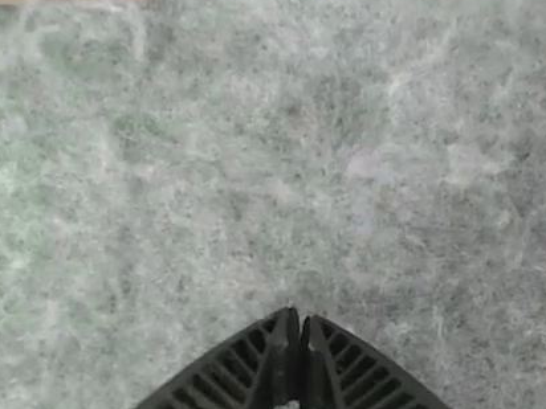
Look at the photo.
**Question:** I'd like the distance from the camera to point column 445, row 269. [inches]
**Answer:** 5.4 inches from the camera.

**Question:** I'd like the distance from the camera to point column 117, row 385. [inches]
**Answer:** 5.2 inches from the camera.

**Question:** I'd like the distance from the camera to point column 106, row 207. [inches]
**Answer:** 5.4 inches from the camera.

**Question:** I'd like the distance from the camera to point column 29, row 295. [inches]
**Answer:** 5.3 inches from the camera.

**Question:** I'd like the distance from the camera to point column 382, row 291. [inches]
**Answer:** 5.3 inches from the camera.

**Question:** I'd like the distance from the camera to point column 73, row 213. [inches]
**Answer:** 5.4 inches from the camera.

